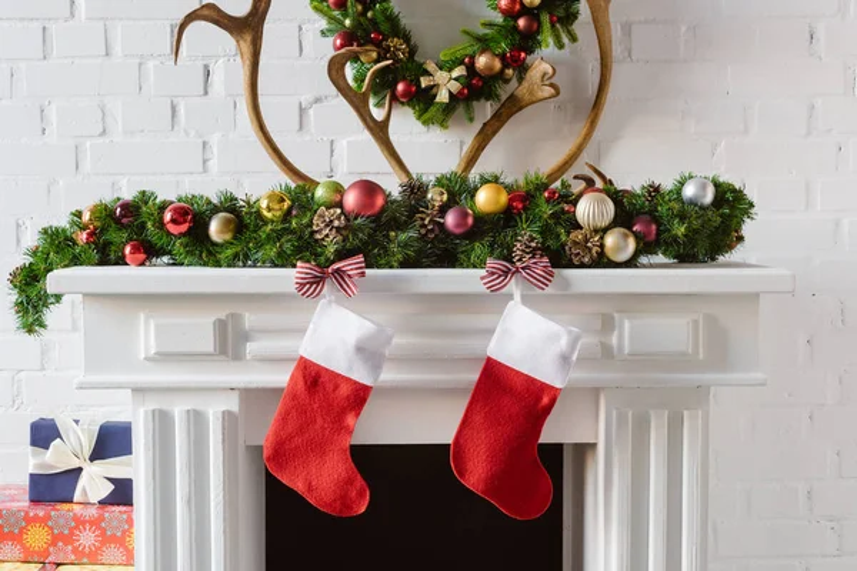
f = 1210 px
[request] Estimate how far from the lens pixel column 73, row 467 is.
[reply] around 253 cm
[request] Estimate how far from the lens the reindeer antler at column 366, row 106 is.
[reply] around 246 cm
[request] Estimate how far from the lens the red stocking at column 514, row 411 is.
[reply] around 214 cm
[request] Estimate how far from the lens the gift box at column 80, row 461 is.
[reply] around 253 cm
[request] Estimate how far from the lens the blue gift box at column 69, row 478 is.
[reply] around 253 cm
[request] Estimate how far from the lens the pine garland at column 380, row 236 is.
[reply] around 217 cm
